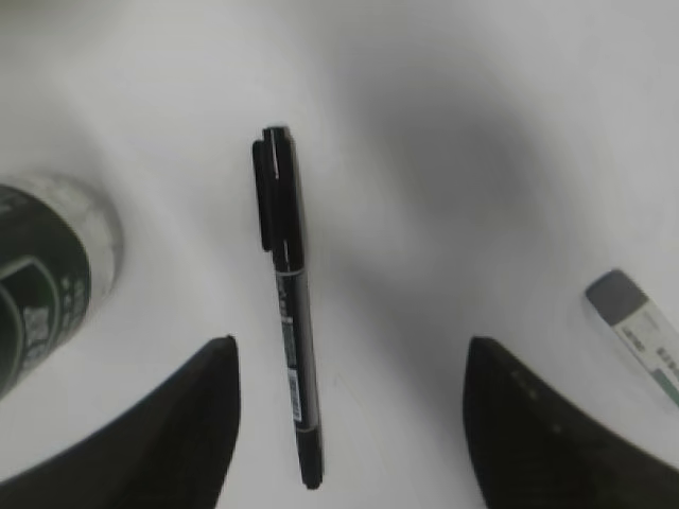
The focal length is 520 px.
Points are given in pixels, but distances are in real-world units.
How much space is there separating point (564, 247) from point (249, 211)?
11.2 cm

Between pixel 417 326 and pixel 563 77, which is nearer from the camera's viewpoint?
pixel 563 77

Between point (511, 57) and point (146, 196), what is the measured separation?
5.14 inches

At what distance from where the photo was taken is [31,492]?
0.063 meters

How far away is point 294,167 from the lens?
17.4 cm

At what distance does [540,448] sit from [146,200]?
0.485ft

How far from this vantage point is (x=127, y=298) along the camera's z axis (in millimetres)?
191

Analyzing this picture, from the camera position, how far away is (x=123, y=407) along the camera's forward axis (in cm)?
20.3

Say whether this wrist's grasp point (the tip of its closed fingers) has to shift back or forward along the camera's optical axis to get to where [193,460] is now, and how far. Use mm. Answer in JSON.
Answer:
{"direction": "back", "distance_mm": 30}

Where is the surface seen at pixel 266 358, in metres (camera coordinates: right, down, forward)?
(-0.028, 0.046, 0.198)

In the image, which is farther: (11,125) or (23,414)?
(23,414)

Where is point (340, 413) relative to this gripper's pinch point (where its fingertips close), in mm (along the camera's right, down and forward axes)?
(-2, 37, 84)

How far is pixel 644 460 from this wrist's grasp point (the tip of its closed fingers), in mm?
63

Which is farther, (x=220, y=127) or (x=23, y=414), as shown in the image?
(x=23, y=414)

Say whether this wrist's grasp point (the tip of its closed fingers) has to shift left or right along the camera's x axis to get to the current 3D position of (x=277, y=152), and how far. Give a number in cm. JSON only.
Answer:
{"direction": "left", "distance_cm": 2.2}

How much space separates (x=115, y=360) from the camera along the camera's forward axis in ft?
0.649

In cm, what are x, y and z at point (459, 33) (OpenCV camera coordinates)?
(3.8, -6.5, 16.8)

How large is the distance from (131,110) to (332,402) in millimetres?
128

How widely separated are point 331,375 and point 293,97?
0.341ft

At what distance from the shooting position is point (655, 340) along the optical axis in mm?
185

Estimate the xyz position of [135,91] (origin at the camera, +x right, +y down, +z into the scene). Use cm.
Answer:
(-6.7, -4.8, 17.2)

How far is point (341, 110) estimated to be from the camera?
0.571 ft

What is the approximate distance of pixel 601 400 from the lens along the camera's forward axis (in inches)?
7.99

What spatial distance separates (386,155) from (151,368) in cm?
11.9

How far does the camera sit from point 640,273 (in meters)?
0.189
